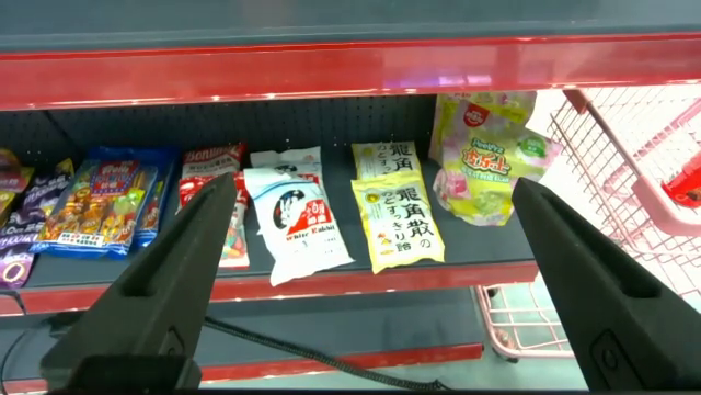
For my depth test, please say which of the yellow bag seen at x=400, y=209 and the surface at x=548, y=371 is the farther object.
The surface at x=548, y=371

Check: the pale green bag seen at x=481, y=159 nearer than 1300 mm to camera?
Yes

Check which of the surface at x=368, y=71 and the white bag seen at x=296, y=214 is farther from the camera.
The white bag seen at x=296, y=214

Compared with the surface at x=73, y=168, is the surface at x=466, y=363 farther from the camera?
Yes

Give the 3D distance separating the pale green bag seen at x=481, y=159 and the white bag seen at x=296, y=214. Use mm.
304 mm

